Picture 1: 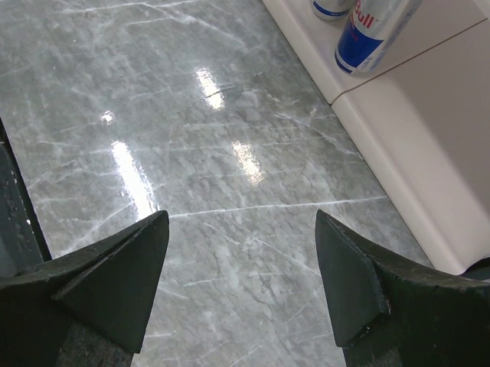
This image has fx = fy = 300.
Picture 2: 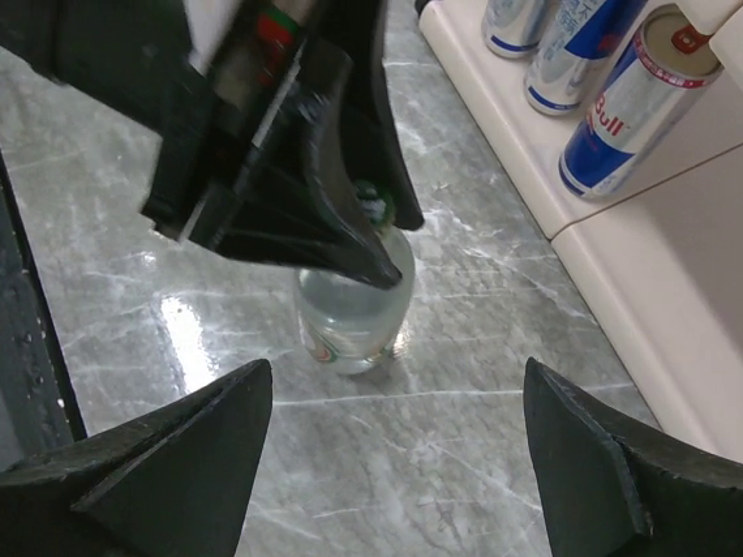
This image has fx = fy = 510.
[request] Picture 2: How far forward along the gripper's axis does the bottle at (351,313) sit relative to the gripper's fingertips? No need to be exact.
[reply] The bottle at (351,313): 8 centimetres.
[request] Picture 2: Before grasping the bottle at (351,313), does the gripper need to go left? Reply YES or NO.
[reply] YES
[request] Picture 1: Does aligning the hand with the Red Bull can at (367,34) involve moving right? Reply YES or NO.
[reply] YES
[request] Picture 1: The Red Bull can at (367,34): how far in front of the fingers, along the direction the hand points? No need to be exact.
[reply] 21 centimetres.
